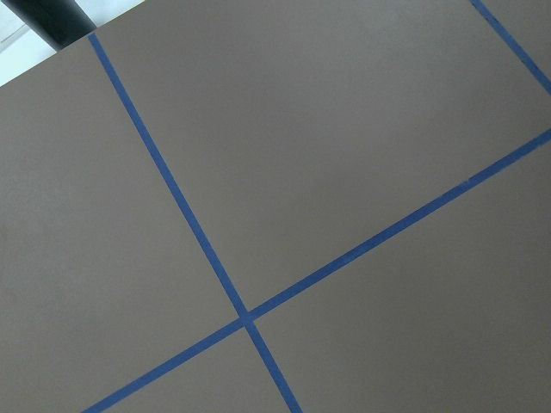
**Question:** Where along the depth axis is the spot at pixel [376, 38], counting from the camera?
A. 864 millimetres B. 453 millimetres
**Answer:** B

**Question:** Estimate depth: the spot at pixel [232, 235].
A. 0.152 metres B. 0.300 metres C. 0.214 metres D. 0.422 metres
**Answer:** D

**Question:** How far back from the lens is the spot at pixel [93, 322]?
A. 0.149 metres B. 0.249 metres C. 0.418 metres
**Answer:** C

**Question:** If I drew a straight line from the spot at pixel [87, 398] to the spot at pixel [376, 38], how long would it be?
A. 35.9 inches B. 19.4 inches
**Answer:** B

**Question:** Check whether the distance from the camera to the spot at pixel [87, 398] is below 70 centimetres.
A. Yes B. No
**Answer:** A

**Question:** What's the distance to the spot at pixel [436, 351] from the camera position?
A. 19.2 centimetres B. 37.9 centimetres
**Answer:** B

